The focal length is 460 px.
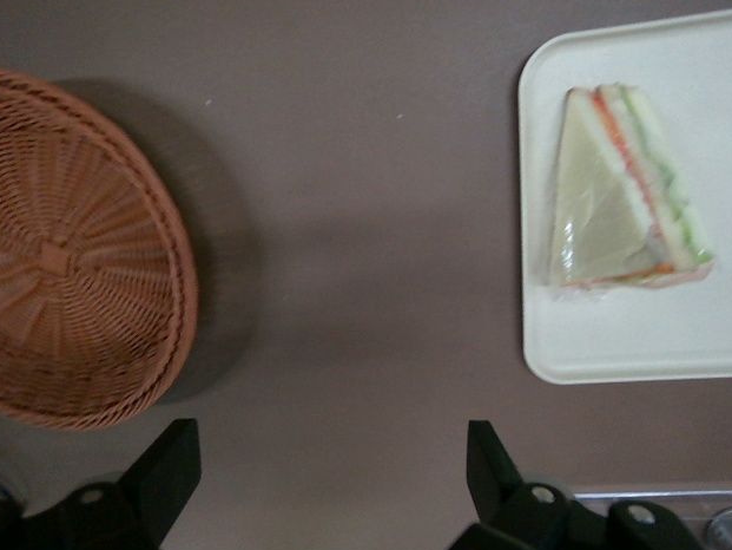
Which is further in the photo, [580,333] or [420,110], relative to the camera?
[580,333]

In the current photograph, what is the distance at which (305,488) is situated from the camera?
1.500 ft

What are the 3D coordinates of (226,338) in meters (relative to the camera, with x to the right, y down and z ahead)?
(-0.127, 0.058, 0.418)

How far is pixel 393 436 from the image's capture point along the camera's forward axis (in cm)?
42.8

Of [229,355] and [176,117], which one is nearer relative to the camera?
[176,117]

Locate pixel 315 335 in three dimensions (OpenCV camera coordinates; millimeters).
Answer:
(-45, 54, 407)

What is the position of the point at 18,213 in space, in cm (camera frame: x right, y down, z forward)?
(-29.9, -5.3, 39.4)

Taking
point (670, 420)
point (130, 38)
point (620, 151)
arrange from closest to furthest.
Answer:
1. point (620, 151)
2. point (130, 38)
3. point (670, 420)

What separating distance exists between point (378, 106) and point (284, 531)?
16.89 inches

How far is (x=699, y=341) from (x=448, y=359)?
0.662 feet

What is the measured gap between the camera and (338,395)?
1.385 feet

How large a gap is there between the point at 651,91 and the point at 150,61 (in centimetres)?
37.2

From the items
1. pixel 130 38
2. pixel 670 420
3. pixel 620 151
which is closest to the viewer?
pixel 620 151

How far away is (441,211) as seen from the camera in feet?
1.191

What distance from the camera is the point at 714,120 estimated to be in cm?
31.9

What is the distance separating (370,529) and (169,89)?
1.469 feet

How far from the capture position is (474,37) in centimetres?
32.5

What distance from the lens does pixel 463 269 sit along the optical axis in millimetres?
374

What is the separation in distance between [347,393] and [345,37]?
0.296 metres

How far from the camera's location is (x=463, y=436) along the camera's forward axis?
16.47 inches

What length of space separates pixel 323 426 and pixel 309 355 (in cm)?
7.5

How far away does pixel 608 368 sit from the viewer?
380mm
